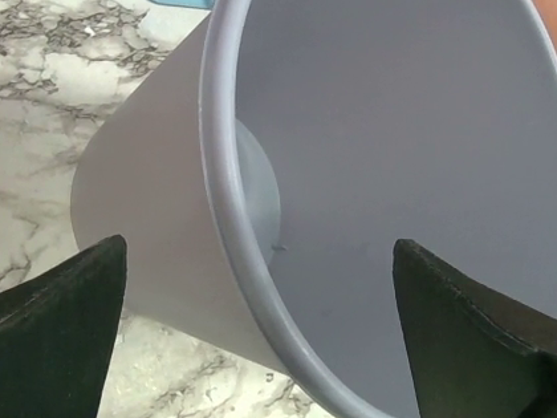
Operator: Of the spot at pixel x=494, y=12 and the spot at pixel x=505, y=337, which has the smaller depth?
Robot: the spot at pixel x=505, y=337
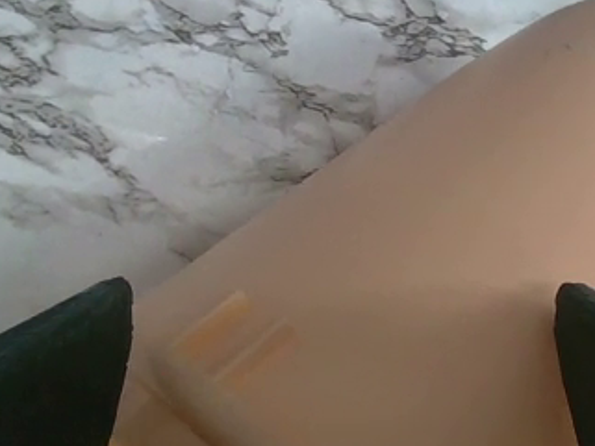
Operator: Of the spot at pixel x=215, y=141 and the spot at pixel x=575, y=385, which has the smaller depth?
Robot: the spot at pixel x=575, y=385
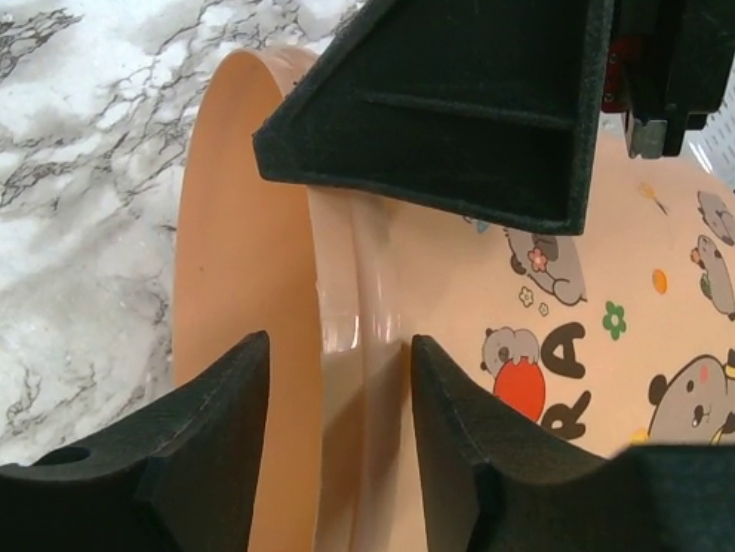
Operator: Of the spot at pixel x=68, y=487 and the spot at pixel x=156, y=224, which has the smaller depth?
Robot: the spot at pixel x=68, y=487
